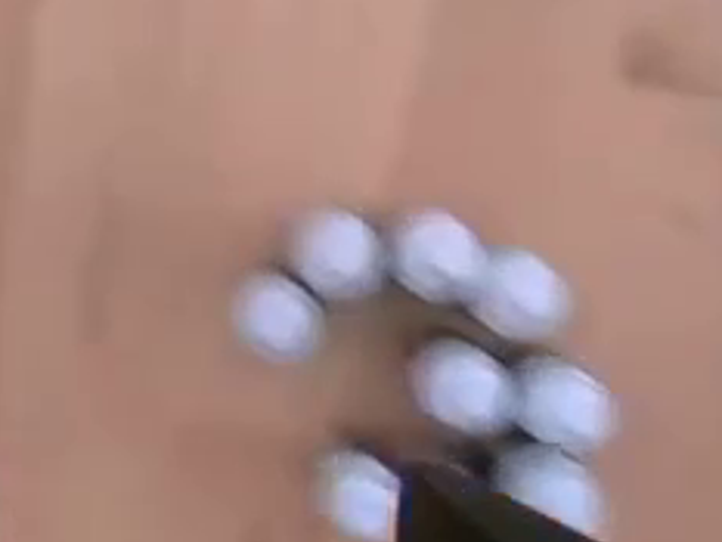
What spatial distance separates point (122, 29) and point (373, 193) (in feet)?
0.237

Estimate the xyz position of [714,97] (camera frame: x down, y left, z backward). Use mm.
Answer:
(-39, -78, -259)

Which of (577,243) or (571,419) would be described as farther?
(577,243)

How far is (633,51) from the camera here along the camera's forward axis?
256 mm

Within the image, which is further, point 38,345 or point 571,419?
point 38,345

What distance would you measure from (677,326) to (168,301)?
121 millimetres

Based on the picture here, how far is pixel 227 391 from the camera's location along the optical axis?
9.91 inches

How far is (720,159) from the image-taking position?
0.855ft

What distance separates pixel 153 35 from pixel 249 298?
0.230 ft

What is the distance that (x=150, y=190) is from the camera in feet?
0.806

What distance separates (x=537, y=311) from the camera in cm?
21.9

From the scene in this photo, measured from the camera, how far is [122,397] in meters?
0.249

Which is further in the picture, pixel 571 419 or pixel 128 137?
pixel 128 137

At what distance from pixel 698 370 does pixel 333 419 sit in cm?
8.7

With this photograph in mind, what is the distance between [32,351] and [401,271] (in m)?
0.096

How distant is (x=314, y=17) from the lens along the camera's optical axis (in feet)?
0.811

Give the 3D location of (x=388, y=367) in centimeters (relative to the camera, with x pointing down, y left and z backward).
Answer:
(2.4, -0.6, -25.6)

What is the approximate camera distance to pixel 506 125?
254 millimetres

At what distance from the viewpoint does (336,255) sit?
23.2cm

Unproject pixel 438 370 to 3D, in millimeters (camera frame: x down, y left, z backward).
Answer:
(21, -15, -222)

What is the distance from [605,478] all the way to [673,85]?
94mm
